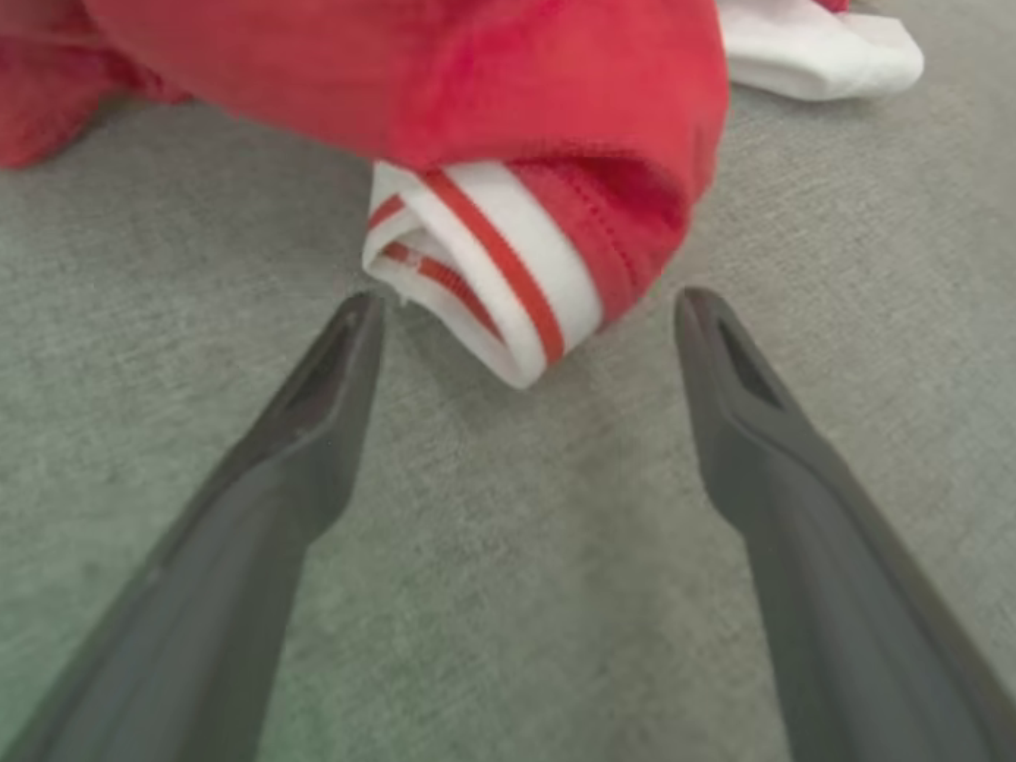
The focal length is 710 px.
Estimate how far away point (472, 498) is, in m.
0.114
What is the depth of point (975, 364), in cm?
16.0
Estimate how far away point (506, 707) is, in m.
0.098
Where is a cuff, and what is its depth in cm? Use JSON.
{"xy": [471, 252], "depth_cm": 10.2}
